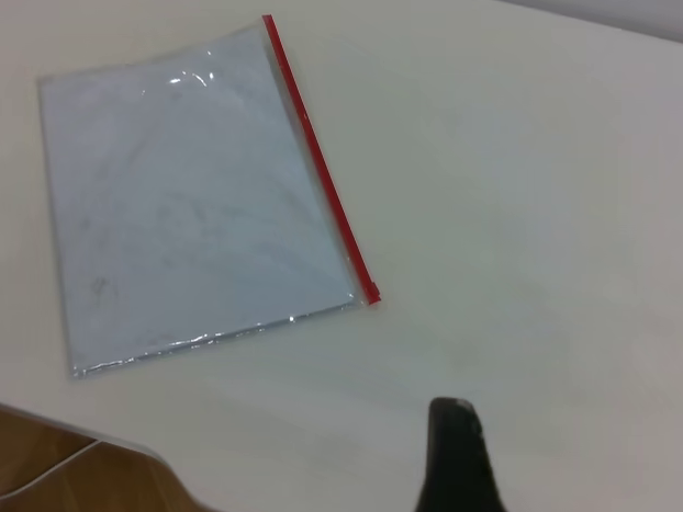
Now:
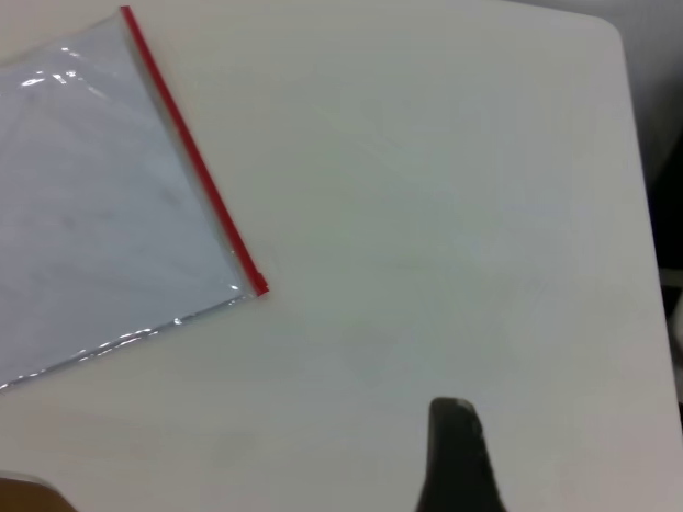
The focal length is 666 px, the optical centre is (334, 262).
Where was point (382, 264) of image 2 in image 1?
[495, 287]
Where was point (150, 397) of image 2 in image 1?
[261, 388]
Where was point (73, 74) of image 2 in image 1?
[214, 76]
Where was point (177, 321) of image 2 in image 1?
[292, 319]
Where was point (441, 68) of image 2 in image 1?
[572, 95]
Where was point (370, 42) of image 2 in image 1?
[501, 64]
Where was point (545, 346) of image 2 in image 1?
[661, 390]
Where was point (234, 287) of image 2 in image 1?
[349, 294]
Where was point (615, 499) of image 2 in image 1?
out of view
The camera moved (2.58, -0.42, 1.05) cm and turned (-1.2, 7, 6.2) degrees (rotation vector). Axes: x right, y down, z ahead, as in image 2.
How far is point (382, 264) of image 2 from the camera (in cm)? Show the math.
Match in image 1: (495, 287)
Lens distortion: small
Without the rotation = (495, 287) rotated by (1.2, -7, -6.2) degrees = (412, 260)
Parallax in x = 412 − 382 = 30 px
Pixels from centre = 412 − 334 = 78 px
Depth = (focal length × move right − pixels from centre × move ahead) / parallax = (666 × 2.58 − 78 × 1.05) / 30 = (1718.28 − 81.9) / 30 = 1636.38 / 30 = 54.5 cm
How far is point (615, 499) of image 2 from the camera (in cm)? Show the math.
Match in image 1: out of view, so can't triangulate
Estimated depth ≈ 46.3 cm
